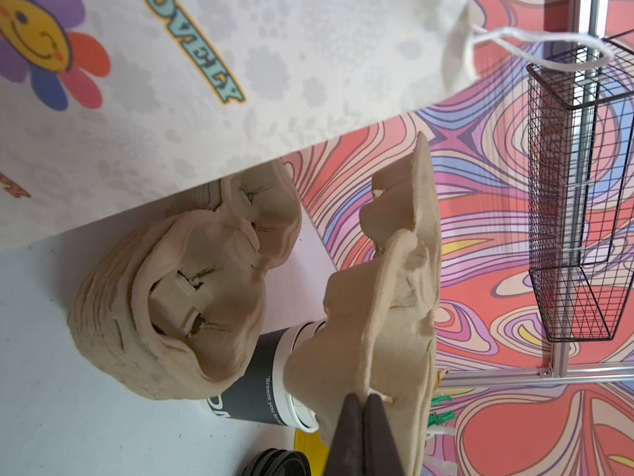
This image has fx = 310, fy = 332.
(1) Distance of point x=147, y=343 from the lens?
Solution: 17.7 cm
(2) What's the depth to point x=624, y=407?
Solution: 64.0 cm
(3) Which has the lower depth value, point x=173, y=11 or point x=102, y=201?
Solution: point x=173, y=11
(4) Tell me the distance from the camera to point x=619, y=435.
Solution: 61.2 cm
